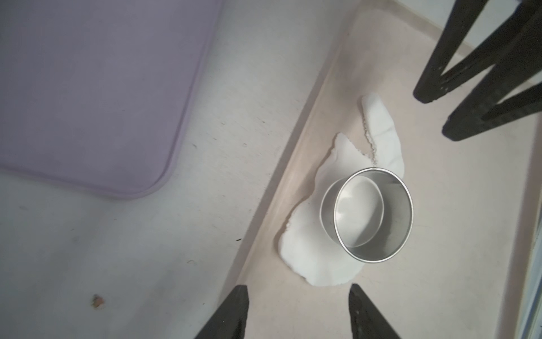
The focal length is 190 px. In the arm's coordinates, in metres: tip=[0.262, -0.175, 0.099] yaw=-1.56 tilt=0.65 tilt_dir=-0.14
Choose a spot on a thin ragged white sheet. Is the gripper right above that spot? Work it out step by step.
Thin ragged white sheet: at (305, 252)
Where the gripper would land: (266, 247)
Gap right in the picture: about 0.037 m
Gap up in the picture: about -0.003 m
Picture right, in the arm's axes = (cos(yaw), sin(yaw)) = (cos(-1.56), sin(-1.56)) = (0.011, -1.000)
Picture up, in the arm's axes = (-sin(yaw), cos(yaw)) = (1.000, 0.011)
Move = gap right * picture right + gap up * picture up = 0.037 * (0.011, -1.000) + (-0.003) * (1.000, 0.011) = (-0.003, -0.037) m
Goal = tip + move = (0.262, -0.175) + (-0.003, -0.037) = (0.259, -0.212) m
Distance to move = sqrt((-0.003)^2 + (-0.037)^2) = 0.037 m
Lined up (within 0.02 m)? 0.037 >= 0.02, so no
